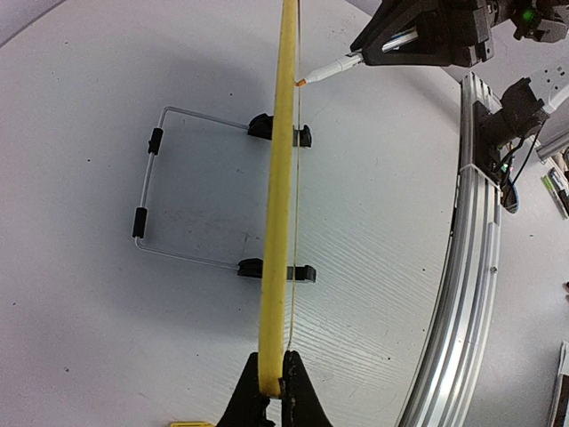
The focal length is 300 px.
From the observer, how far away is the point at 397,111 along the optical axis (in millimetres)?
439

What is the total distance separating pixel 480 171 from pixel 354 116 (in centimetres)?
25.5

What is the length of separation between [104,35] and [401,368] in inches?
22.48

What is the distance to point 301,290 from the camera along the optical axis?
29.1 cm

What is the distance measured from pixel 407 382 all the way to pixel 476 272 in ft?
0.62

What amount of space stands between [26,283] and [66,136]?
0.16 meters

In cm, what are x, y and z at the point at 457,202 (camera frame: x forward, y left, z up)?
(41.6, -28.2, 0.8)

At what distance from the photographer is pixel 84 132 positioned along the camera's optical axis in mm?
275

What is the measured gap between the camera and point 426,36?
19.3 centimetres

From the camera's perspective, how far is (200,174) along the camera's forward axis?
11.84 inches

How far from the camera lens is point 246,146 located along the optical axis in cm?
32.9

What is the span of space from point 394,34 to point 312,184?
188mm

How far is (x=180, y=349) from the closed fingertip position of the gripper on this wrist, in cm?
18.2

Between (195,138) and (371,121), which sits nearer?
(195,138)

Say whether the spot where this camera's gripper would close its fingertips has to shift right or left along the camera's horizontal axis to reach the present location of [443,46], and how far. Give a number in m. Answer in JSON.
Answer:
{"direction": "right", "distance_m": 0.130}

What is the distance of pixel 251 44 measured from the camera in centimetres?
39.3

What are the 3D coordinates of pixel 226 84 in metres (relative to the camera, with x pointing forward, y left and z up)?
(0.352, 0.063, 0.153)

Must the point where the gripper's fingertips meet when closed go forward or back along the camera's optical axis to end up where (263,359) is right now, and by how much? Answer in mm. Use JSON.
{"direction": "back", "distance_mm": 29}

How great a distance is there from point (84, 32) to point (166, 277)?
1.185 ft

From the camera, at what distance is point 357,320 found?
297 millimetres

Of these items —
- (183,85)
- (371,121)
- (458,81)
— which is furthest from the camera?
(458,81)

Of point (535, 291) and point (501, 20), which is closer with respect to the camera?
point (501, 20)

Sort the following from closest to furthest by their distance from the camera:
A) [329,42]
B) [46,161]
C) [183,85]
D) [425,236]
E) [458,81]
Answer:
[46,161] < [183,85] < [425,236] < [329,42] < [458,81]

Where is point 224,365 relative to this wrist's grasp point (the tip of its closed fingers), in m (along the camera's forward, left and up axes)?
(0.150, 0.047, -0.089)

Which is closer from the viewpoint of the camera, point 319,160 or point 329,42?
point 319,160

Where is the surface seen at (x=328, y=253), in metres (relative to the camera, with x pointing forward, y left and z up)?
(0.314, -0.054, -0.049)

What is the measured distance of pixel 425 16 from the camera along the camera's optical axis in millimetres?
183
